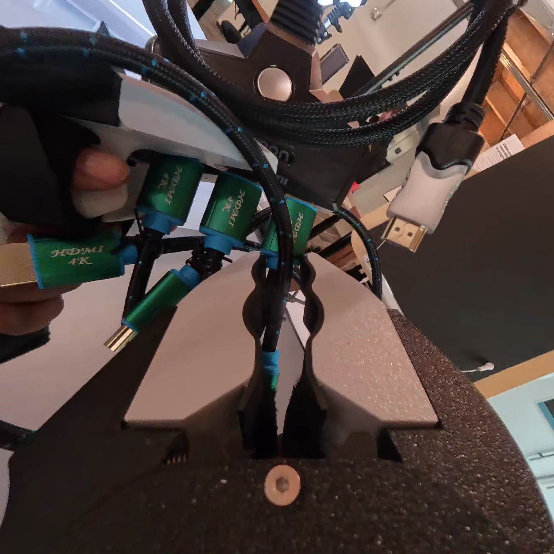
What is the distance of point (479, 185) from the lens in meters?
0.470

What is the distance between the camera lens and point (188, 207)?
121 millimetres

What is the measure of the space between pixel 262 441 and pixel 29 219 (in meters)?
0.114

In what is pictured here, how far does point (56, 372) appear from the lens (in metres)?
0.212

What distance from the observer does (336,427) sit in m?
0.071

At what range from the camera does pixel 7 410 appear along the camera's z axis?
183 millimetres

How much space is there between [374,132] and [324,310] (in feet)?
0.201

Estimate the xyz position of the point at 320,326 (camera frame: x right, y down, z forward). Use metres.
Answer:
(0.013, 0.014, 0.088)

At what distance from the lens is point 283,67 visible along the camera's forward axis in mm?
117

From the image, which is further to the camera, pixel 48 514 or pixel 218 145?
pixel 218 145

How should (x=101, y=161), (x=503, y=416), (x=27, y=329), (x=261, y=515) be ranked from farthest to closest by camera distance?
(x=503, y=416)
(x=27, y=329)
(x=101, y=161)
(x=261, y=515)

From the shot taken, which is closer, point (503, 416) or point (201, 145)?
point (201, 145)

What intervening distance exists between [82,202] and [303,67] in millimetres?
96

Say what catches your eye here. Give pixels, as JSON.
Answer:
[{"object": "braided cable", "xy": [273, 309]}]

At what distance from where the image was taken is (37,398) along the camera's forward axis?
196mm

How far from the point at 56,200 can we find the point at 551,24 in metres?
3.866

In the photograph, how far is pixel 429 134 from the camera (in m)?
0.106

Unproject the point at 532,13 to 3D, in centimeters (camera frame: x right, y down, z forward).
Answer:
(220.5, -227.3, 250.8)
